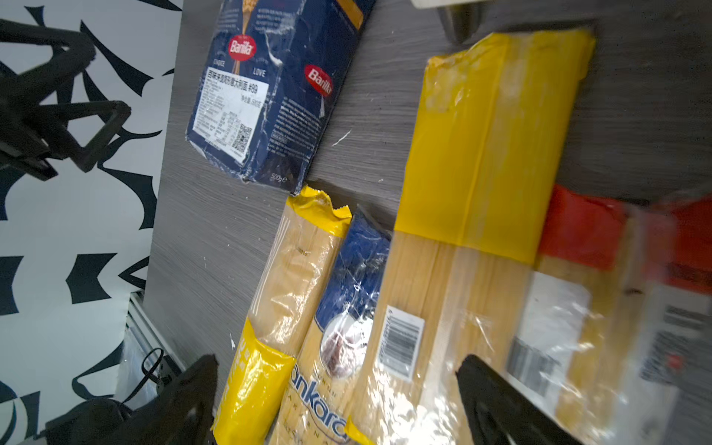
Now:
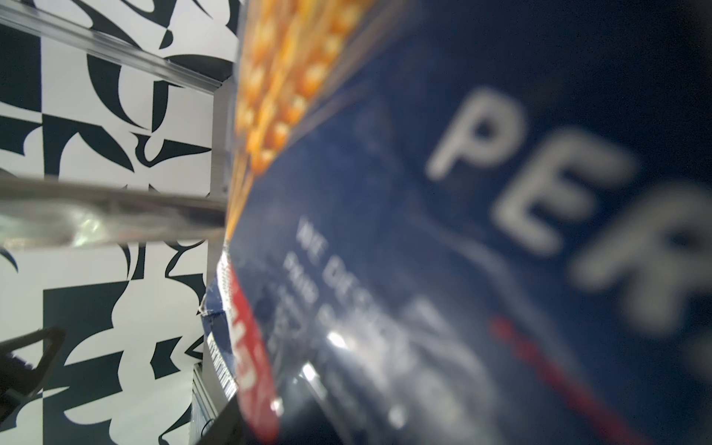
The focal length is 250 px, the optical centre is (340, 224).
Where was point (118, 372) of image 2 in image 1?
[13, 285]
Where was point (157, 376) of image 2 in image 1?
[75, 300]
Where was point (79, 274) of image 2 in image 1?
out of view
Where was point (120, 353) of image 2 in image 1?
[18, 258]
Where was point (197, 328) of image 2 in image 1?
[142, 248]
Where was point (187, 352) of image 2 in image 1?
[122, 275]
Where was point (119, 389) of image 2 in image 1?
[15, 310]
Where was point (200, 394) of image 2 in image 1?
[138, 325]
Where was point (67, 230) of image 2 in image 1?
out of view
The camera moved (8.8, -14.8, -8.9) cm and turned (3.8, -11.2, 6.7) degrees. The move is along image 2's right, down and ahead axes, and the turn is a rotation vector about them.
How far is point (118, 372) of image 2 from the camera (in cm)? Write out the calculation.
Match in image 1: (13, 285)
Lens distortion: small, but non-square pixels can throw off triangulation
Depth by eye ≈ 61.5 cm
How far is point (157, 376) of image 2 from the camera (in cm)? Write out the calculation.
Match in image 1: (75, 300)
Lens distortion: small, but non-square pixels can throw off triangulation
Depth by eye ≈ 67.4 cm
